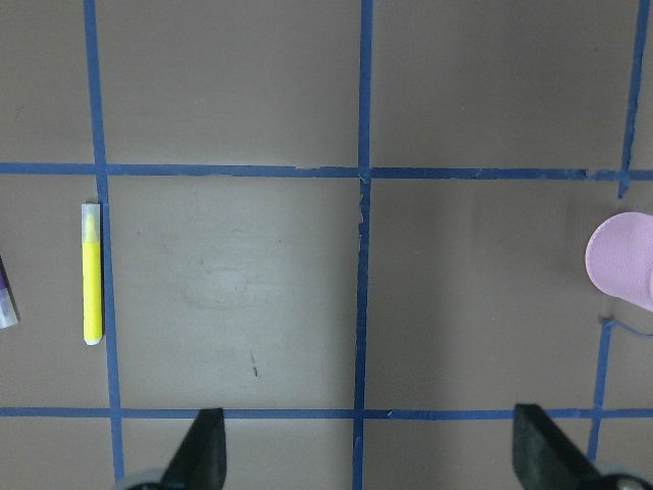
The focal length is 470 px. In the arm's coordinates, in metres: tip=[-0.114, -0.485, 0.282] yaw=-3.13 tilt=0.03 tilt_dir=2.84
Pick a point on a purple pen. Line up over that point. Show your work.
Purple pen: at (7, 315)
Going straight down, the gripper lands at: (337, 270)
Offset right in the picture: about -0.311 m
Offset up in the picture: about -0.035 m
Picture right, in the arm's axes = (cos(yaw), sin(yaw)) = (cos(-3.13), sin(-3.13)) = (-1.000, -0.012)
Picture up, in the arm's axes = (-sin(yaw), cos(yaw)) = (0.012, -1.000)
Move = offset right * picture right + offset up * picture up = -0.311 * (-1.000, -0.012) + (-0.035) * (0.012, -1.000) = (0.311, 0.039) m
New position = tip + move = (-0.114, -0.485) + (0.311, 0.039) = (0.197, -0.446) m
Length of the move = sqrt(0.311^2 + 0.039^2) = 0.313 m
Already lined up (within 0.02 m)? 0.313 >= 0.02, so no
